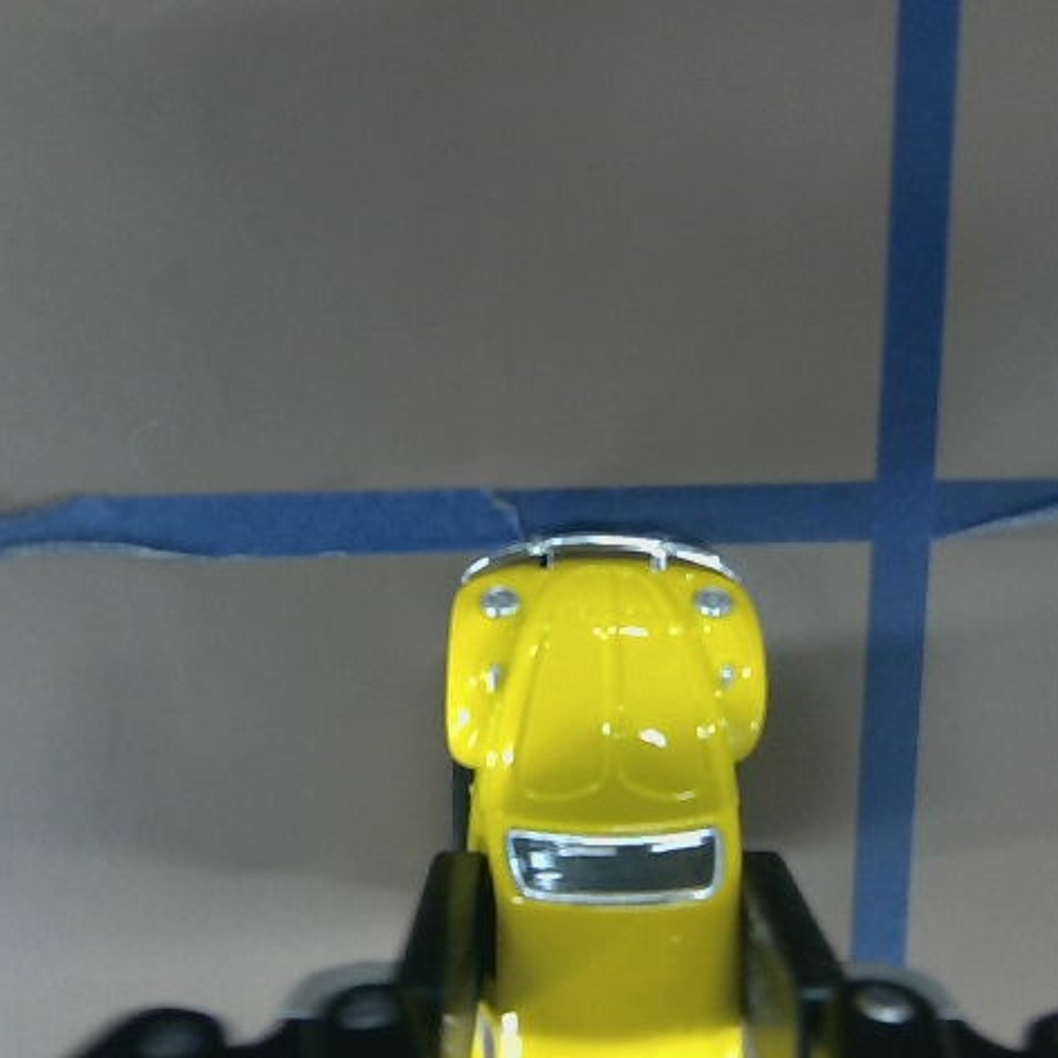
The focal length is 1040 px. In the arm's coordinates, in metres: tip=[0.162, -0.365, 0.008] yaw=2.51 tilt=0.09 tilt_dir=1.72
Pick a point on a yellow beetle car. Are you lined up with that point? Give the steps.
Yellow beetle car: at (608, 651)
Where the gripper would land: (602, 913)
Error right in the image ~ -0.001 m
Error up in the image ~ 0.044 m
Image right, in the arm's axes = (cos(yaw), sin(yaw)) = (cos(2.51), sin(2.51)) = (-0.807, 0.590)
Image up, in the arm's axes = (-sin(yaw), cos(yaw)) = (-0.590, -0.807)
Move = error right * image right + error up * image up = -0.001 * (-0.807, 0.590) + 0.044 * (-0.590, -0.807) = (-0.025, -0.036) m
Goal = tip + move = (0.162, -0.365) + (-0.025, -0.036) = (0.137, -0.401) m
Length of the move = sqrt((-0.025)**2 + (-0.036)**2) = 0.044 m
Lined up (within 0.02 m)? 0.044 >= 0.02, so no
